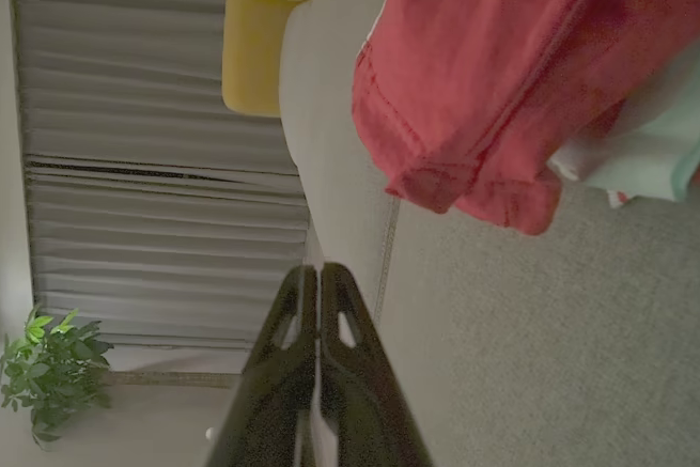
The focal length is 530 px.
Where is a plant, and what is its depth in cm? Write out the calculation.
Pixel: (53, 366)
Endpoints: (51, 440), (57, 324)
Span in pixels = sqrt((57 - 51)^2 + (440 - 324)^2) = 116 px
Physical span: about 71.8 cm
Depth = focal length * physical span / span in pixels = 530 * 71.8 / 116 = 328.1 cm
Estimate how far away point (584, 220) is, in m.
0.179
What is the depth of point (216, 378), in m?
3.563
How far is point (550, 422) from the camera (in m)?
0.188
